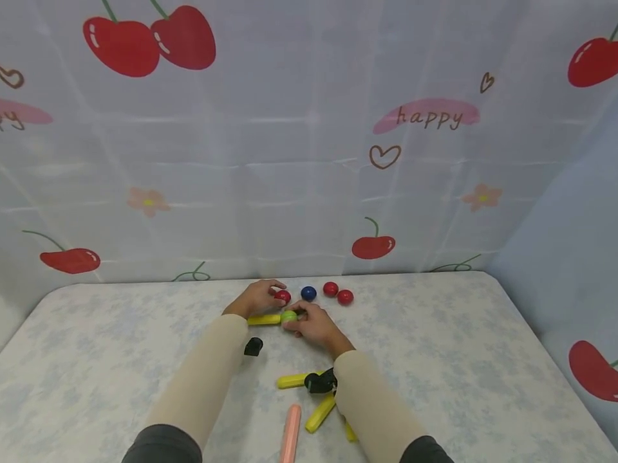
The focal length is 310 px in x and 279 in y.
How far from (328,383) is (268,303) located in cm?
18.0

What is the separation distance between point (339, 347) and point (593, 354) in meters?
0.413

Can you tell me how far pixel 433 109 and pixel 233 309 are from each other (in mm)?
467

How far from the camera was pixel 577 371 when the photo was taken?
0.497 metres

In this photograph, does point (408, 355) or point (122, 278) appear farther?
point (122, 278)

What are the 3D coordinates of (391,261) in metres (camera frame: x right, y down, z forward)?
(0.191, 0.078, 0.700)

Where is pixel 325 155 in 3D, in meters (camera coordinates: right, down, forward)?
(0.027, -0.137, 0.494)

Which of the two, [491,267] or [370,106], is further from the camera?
[491,267]

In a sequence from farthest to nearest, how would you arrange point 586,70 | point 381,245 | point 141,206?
point 381,245
point 141,206
point 586,70

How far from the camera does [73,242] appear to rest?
2.037 ft

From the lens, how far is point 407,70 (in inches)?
15.68

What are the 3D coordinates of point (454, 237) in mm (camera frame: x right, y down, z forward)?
(315, 16, 649)

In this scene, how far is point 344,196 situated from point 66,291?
0.630m

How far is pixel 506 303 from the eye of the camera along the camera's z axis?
647 millimetres

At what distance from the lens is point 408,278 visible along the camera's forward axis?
0.712 m

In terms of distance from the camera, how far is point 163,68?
38.8 centimetres

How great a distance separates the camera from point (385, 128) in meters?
0.461

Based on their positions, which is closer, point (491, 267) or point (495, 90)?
point (495, 90)

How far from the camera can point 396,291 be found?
0.681 meters

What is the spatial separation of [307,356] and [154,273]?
387mm

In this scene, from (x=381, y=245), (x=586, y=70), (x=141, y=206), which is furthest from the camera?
(x=381, y=245)

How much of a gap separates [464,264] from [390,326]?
263 mm

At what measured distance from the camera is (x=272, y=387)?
51.9cm
